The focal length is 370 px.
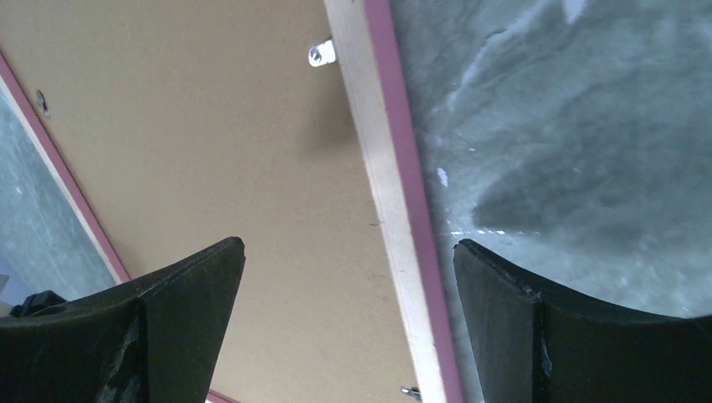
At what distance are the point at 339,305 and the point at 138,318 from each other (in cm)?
15.4

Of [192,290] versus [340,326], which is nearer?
[192,290]

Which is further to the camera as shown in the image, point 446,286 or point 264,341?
point 264,341

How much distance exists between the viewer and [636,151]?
0.12 meters

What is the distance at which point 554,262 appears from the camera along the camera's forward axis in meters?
0.15

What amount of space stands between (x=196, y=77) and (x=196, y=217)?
0.11 meters

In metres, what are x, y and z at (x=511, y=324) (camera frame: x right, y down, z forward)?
(0.038, 0.032, 0.093)

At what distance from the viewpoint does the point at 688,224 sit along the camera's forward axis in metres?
0.12

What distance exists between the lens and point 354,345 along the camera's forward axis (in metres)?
0.24

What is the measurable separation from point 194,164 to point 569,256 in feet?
0.72

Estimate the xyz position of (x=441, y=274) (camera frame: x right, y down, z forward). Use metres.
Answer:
(0.039, 0.037, 0.179)

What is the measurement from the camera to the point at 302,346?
0.27 m

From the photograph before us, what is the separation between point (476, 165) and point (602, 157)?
4.3 cm

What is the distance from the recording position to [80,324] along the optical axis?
0.211 ft

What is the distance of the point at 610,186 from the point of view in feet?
0.41

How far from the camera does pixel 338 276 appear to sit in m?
0.21

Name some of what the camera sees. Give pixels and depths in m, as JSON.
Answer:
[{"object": "board", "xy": [210, 151], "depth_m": 0.223}]
